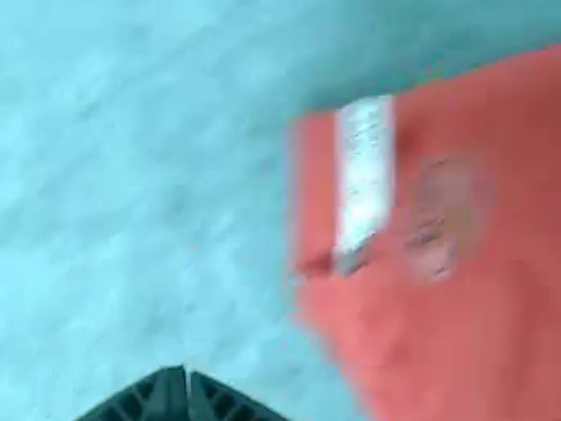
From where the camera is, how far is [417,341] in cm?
23.1

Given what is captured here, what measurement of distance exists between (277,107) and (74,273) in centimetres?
8.5

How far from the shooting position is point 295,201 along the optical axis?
0.771 ft

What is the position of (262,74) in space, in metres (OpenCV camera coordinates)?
(-0.006, -0.042, 0.235)

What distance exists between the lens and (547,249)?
23.1 centimetres

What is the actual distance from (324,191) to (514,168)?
0.06 m

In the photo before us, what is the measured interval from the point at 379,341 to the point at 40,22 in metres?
0.15

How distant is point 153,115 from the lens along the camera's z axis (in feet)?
0.78

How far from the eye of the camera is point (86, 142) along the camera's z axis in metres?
0.24

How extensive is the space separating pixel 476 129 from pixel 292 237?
6.4cm

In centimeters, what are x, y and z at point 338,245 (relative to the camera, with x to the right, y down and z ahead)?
(1.8, 1.1, 22.9)

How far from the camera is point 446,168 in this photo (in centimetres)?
23.2

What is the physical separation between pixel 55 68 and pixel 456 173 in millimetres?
131

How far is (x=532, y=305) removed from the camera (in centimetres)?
23.2

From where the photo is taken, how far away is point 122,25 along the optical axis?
23.7 centimetres

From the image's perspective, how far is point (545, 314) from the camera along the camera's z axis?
9.12 inches

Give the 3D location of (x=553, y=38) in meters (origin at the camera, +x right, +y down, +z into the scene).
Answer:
(0.080, -0.050, 0.230)
